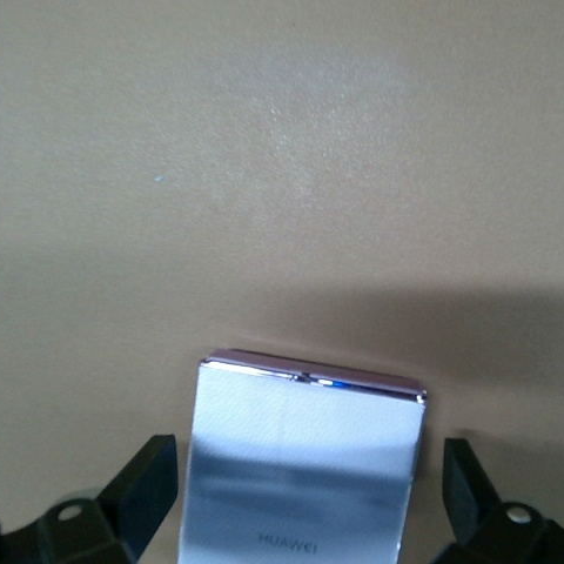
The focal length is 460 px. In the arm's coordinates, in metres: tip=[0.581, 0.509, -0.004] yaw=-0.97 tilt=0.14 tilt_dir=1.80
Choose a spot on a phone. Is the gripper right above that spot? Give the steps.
Phone: at (303, 447)
Where the gripper would land: (314, 449)
Error right in the picture ≈ 0.000 m
Error up in the picture ≈ 0.011 m
Picture right, in the arm's axes = (cos(yaw), sin(yaw)) = (cos(-0.97), sin(-0.97)) = (0.565, -0.825)
Picture up, in the arm's axes = (-sin(yaw), cos(yaw)) = (0.825, 0.565)
Move = error right * picture right + error up * picture up = 0.000 * (0.565, -0.825) + 0.011 * (0.825, 0.565) = (0.009, 0.006) m
Goal = tip + move = (0.581, 0.509) + (0.009, 0.006) = (0.590, 0.515) m
Length of the move = sqrt(0.009^2 + 0.006^2) = 0.011 m
Lined up (within 0.02 m)? 0.011 < 0.02, so yes
